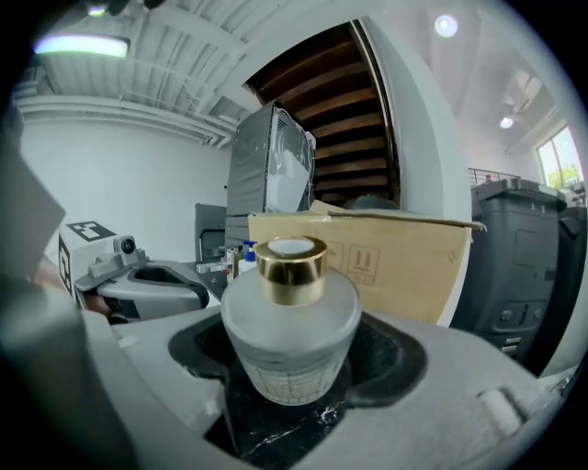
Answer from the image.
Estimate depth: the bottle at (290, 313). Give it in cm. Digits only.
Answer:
6.0
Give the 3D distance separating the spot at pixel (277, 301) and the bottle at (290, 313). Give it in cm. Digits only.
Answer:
0.9
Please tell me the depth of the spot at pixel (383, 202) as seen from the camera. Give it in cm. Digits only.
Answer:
101.3
